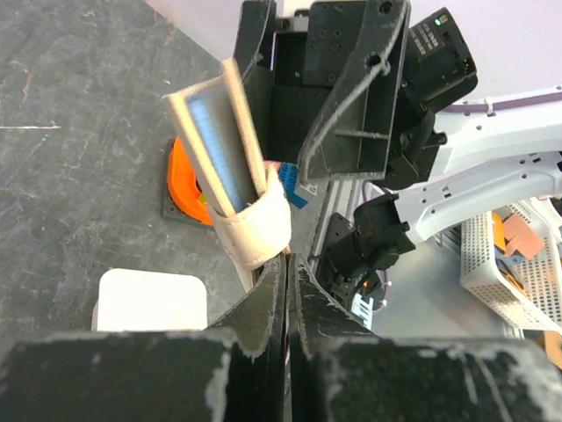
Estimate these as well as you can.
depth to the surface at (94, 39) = 56.3 centimeters
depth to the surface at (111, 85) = 53.5 centimeters
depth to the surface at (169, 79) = 61.1 centimeters
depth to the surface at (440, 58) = 27.3 centimeters
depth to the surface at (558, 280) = 84.5 centimeters
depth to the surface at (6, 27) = 48.4 centimeters
